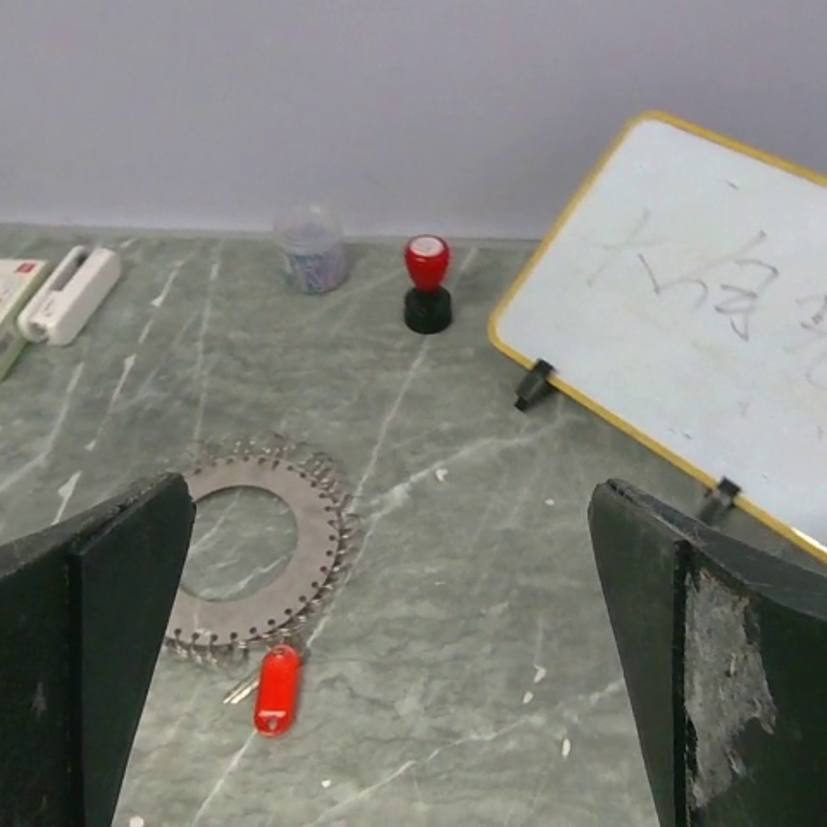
Q: Right or left: which way to slide the gripper toward the whiteboard near (750,310)?
A: right
Q: does the gripper need to shift left to line up with the red key near (278,684)
A: Yes.
Q: What's the approach distance from the fingertips to the red key near (278,684)? Answer in centimeters.
A: 3.8
